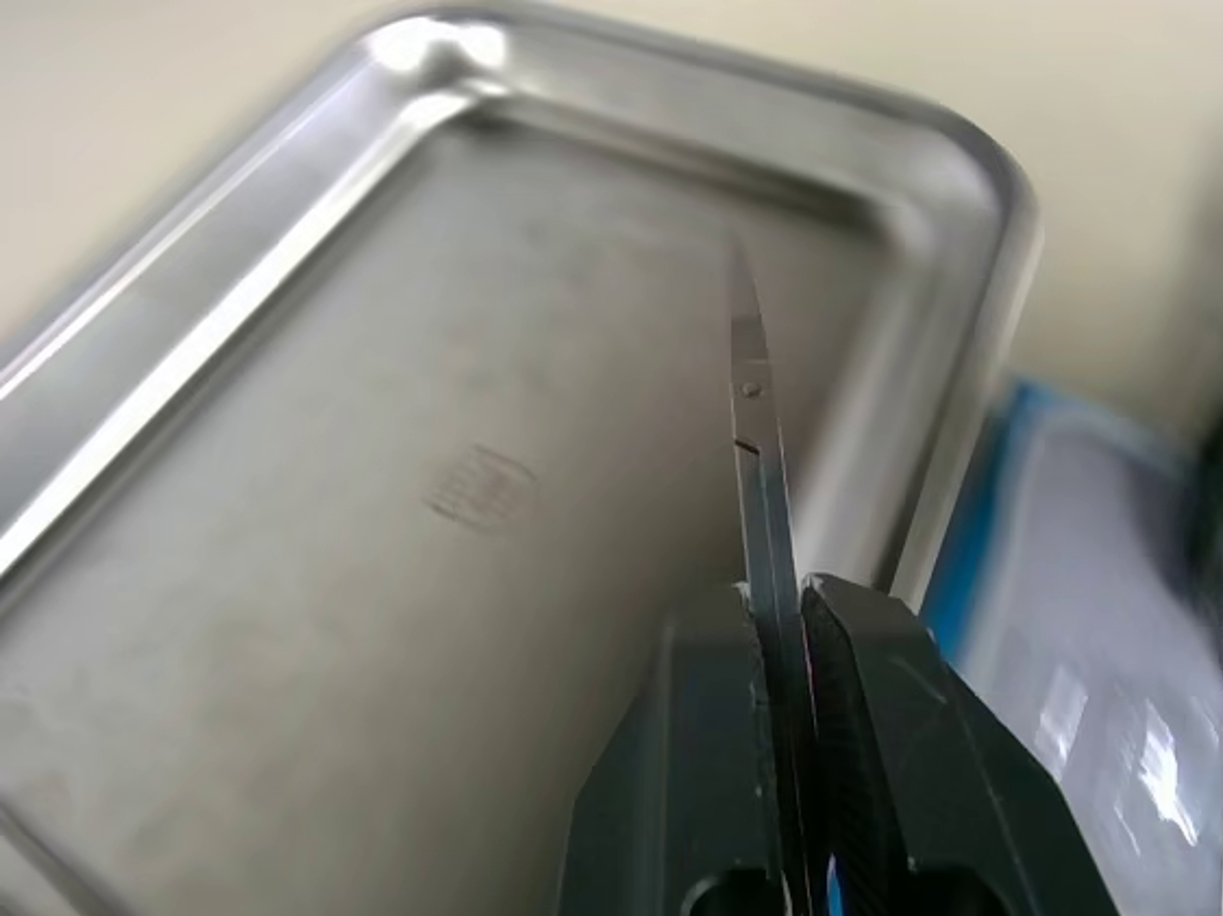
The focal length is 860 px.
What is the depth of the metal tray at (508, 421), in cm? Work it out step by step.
True span: about 25.6 cm
Opposite edges: (98, 870), (822, 78)
Apparent span = sqrt((822 - 98)^2 + (870 - 78)^2) = 1073 px
Depth = focal length * true span / apparent span = 860 * 25.6 / 1073 = 20.5 cm
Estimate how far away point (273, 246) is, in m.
0.233
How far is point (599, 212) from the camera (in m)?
0.247
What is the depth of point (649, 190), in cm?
25.0
